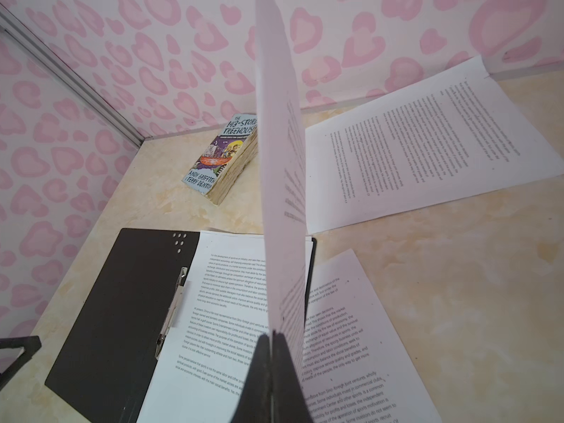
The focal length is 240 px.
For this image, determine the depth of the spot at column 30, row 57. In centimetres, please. 55.5 centimetres
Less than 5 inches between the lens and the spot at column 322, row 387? Nope
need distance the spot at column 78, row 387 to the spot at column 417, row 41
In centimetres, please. 76.7 centimetres
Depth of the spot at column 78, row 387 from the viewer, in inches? 15.2 inches
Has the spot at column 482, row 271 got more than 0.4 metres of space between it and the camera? Nope
